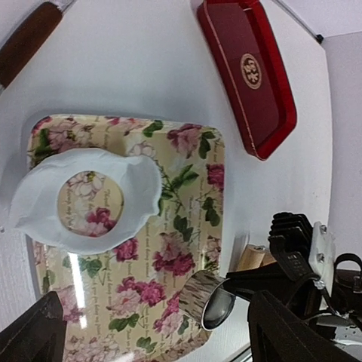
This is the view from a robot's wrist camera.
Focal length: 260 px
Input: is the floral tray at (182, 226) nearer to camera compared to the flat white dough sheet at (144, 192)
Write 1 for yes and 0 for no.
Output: 0
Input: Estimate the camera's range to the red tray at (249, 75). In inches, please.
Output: The camera is 13.8 in from the red tray at (249, 75).
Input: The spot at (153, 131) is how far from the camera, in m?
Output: The depth is 0.247 m.
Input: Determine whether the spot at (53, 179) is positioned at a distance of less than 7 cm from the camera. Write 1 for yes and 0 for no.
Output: 0
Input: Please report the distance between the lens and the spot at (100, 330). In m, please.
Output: The depth is 0.222 m.
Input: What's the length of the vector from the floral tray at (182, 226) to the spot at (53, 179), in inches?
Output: They're about 6.0 in apart.
